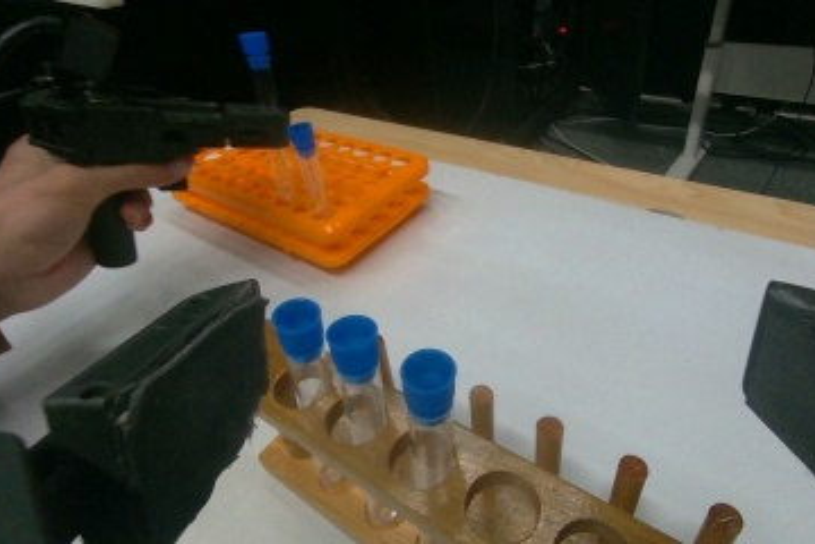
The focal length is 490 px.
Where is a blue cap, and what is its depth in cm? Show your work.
Location: (429, 370)
Endpoints: (429, 350), (429, 422)
Size in pixels = 422 - 350 = 72 px
Actual size ~ 2.1 cm
Distance from the camera = focal length * actual size / size in pixels = 490 * 2.1 / 72 = 14.3 cm
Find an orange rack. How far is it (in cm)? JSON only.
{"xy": [376, 187], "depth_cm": 38.9}
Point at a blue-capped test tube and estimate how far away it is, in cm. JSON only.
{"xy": [354, 332], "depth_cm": 16.0}
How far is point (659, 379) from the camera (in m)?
0.280
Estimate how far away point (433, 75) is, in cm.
165.5
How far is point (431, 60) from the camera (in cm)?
161.8
